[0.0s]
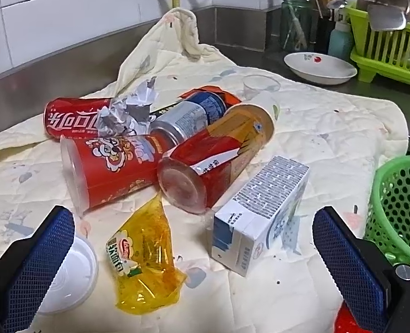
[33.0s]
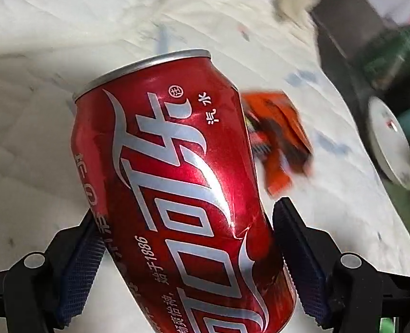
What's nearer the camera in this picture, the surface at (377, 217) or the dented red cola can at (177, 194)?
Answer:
the dented red cola can at (177, 194)
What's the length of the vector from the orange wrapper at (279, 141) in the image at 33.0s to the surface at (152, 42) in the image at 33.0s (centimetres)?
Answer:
About 15.5 cm.
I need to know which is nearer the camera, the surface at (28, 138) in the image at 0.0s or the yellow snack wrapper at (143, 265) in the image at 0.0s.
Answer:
Going with the yellow snack wrapper at (143, 265) in the image at 0.0s.
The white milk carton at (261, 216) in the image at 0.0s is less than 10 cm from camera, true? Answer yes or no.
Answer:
No.
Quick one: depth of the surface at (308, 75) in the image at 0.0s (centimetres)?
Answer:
It's 60.2 cm away.
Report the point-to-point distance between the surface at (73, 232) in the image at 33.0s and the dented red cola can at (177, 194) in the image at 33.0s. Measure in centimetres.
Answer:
About 4.0 cm.
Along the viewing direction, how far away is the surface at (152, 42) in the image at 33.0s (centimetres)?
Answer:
26.6 cm.
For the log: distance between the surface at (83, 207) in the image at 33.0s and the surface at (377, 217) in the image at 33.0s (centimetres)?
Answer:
Somewhere around 38.7 cm.
